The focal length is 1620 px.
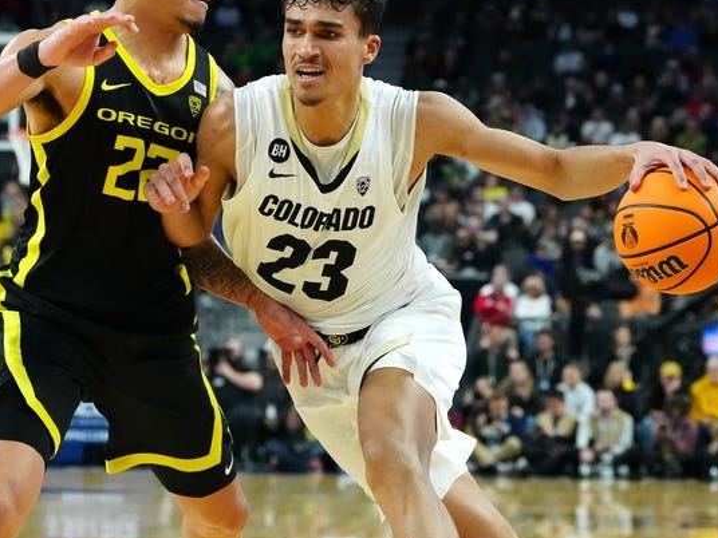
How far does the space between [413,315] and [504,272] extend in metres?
12.0

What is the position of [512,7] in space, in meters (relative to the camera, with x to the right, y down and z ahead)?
(2.48, -4.25, 26.61)

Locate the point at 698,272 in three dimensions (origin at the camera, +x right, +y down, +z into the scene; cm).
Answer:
(93, 1, 449)

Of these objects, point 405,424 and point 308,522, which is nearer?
point 405,424

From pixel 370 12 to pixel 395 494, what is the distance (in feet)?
4.42

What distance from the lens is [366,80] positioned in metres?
4.65

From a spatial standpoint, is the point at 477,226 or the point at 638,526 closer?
the point at 638,526

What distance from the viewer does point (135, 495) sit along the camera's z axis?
13252 mm

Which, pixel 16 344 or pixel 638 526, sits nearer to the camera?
pixel 16 344

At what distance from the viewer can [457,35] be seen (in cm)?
2569

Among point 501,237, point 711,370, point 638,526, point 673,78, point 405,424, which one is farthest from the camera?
point 673,78

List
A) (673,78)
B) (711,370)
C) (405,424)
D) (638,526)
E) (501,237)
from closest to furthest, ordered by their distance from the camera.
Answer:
1. (405,424)
2. (638,526)
3. (711,370)
4. (501,237)
5. (673,78)

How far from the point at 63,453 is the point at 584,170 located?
13.1 meters

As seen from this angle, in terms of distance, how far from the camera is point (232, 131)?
15.0 feet

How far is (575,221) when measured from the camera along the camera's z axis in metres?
18.2

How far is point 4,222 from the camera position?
1917 centimetres

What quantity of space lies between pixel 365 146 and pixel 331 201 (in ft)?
0.59

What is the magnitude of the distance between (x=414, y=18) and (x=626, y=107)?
6.95m

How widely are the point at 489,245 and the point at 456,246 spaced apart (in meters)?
0.43

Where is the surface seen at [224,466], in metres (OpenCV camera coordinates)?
(-0.41, 0.60, 4.88)

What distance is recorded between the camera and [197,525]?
16.8ft

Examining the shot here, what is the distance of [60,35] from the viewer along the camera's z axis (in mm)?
4011

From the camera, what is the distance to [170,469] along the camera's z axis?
189 inches
